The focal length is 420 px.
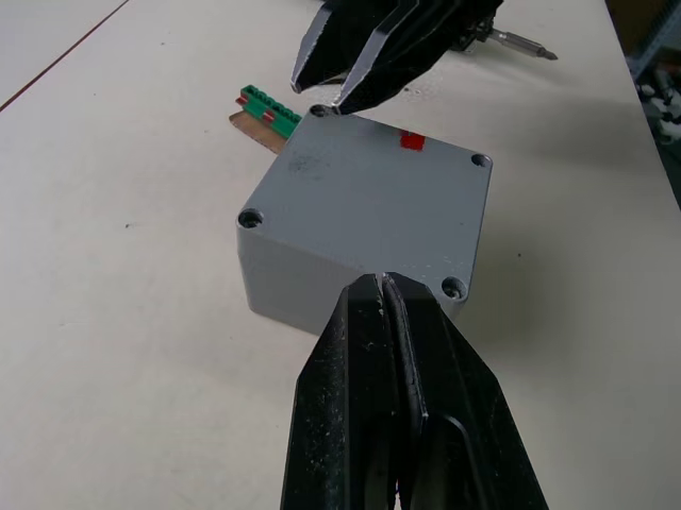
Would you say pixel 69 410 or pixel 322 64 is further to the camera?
pixel 322 64

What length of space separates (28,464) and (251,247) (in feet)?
0.342

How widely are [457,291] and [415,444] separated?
7.5cm

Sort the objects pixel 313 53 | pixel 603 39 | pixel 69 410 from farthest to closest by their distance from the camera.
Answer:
pixel 603 39
pixel 313 53
pixel 69 410

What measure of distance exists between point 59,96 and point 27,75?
2.9 centimetres

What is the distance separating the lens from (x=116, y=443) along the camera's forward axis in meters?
0.143

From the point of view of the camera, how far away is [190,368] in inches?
6.30

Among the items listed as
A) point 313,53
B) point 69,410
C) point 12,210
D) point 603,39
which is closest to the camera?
point 69,410

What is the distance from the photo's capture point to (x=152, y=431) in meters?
0.146

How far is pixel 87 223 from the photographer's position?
0.632 feet

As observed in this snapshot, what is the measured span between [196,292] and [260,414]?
0.059 m

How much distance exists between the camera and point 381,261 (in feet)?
0.424

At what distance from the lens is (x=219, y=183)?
0.216 m

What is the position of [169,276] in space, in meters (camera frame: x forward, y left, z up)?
(0.182, 0.075, -0.010)

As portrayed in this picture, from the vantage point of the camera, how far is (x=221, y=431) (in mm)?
148

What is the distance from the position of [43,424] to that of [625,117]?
37.1 cm

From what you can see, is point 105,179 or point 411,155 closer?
point 411,155

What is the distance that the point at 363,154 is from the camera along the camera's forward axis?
0.156m

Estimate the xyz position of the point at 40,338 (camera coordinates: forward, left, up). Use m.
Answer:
(0.161, 0.117, -0.033)

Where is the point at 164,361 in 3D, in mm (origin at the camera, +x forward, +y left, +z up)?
(160, 68, -42)

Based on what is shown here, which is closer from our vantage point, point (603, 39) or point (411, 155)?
point (411, 155)

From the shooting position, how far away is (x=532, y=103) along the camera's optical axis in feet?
0.943

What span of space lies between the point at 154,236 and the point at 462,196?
0.137 metres
